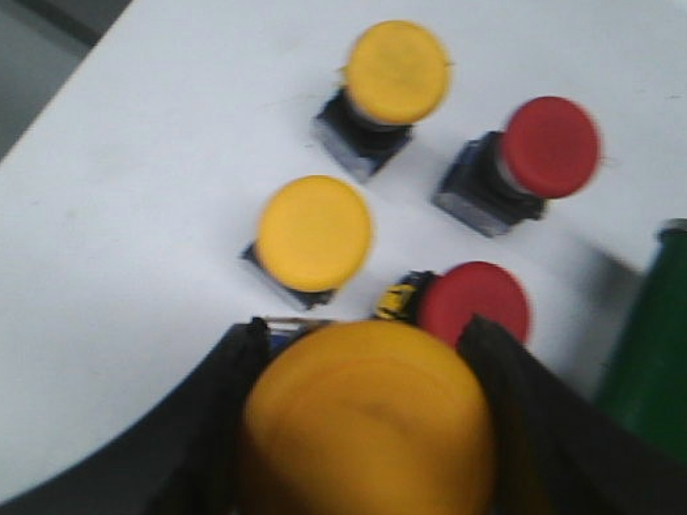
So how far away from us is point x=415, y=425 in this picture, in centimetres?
9.5
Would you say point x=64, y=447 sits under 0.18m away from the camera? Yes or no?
No
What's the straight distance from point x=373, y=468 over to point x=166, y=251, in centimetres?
19.8
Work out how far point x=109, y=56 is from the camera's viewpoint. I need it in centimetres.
27.7
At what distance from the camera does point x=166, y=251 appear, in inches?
10.7
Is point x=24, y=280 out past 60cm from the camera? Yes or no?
No
